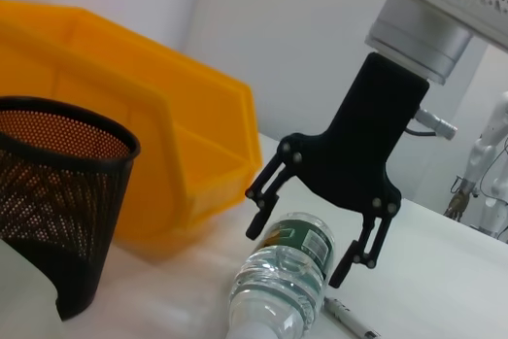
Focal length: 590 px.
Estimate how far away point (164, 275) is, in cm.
42.2
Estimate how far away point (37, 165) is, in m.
0.290
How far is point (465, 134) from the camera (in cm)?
248.1
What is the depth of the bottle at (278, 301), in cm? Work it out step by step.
Physical span ≈ 5.6 cm
Opposite edges: (238, 274), (312, 323)
Span in pixels = √((312 - 238)² + (323 - 274)²) = 89 px
Depth = focal length × physical span / span in pixels = 590 × 5.6 / 89 = 37.1 cm
